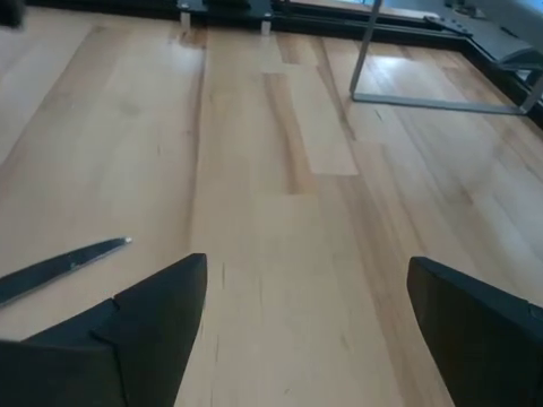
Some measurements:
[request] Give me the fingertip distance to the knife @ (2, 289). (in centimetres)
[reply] 18.6 cm
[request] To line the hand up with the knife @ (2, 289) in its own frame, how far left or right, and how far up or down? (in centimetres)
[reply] 16.1 cm left and 5.7 cm down
